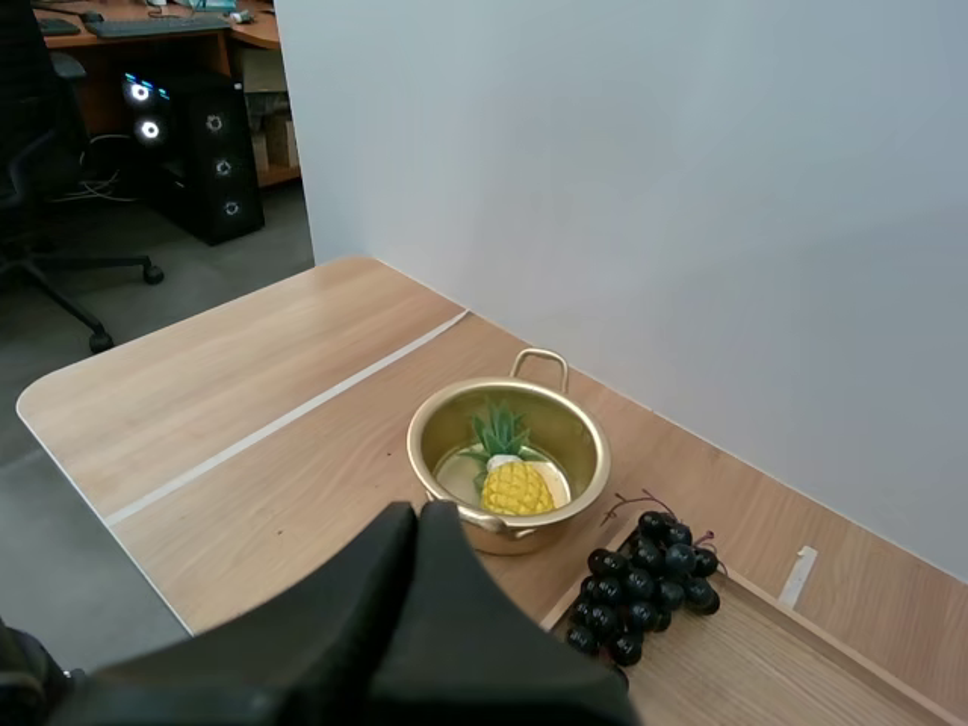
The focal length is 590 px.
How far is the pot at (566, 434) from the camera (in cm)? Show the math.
Real size ≈ 15.7 cm
Edge pixels: (473, 380), (553, 540)
Size in the image = √((553 - 473)² + (540 - 380)²) = 179 px
Distance = focal length × real size / size in the image = 590 × 15.7 / 179 = 51.7 cm
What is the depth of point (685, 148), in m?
0.481
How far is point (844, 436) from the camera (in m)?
0.506
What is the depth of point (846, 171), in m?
0.413
